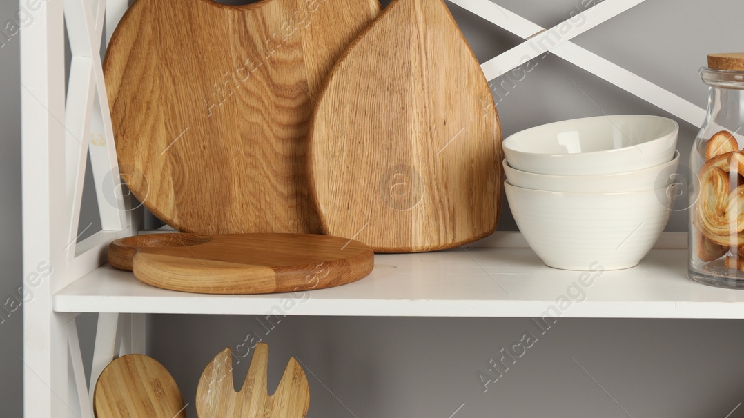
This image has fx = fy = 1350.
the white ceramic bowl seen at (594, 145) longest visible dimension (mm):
159
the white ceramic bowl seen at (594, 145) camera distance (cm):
128
